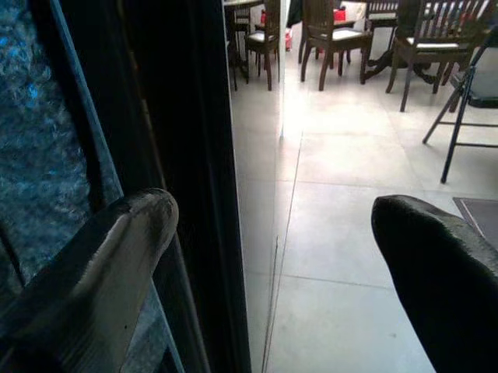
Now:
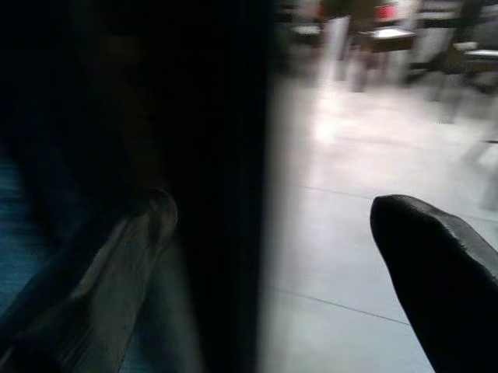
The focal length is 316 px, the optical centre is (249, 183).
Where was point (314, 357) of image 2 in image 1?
[301, 326]
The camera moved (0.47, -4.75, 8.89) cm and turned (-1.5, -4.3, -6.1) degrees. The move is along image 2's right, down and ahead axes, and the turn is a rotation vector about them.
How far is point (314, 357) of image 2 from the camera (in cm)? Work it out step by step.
Same point in image 1: (301, 326)
Lens distortion: small
Corrected for the turn = (301, 326) rotated by (1.5, 4.3, 6.1) degrees = (310, 324)
Disparity in y = 324 - 357 = -33 px
Pixels from centre = 324 - 183 = 141 px
Depth = (focal length * move down - pixels from centre * move ahead) / disparity = (316 * (-4.75) - 141 * 8.89) / (-33) = (-1501 - 1253.49) / (-33) = -2754.49 / (-33) = 83.5 cm
